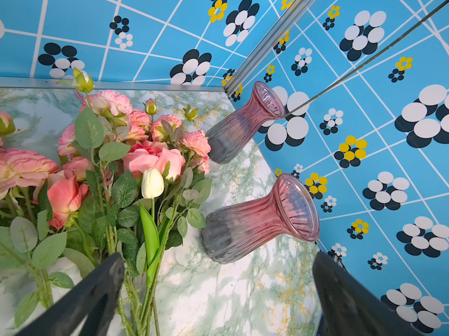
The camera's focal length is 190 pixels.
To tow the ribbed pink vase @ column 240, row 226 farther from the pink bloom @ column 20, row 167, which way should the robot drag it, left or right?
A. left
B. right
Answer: B
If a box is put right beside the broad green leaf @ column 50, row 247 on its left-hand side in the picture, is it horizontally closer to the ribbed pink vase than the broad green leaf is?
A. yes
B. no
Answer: B
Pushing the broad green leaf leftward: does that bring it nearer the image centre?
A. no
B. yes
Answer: A
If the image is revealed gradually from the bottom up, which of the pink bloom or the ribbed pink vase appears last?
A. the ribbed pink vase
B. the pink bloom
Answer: B
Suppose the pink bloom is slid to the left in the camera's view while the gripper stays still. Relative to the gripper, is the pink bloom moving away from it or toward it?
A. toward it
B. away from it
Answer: B
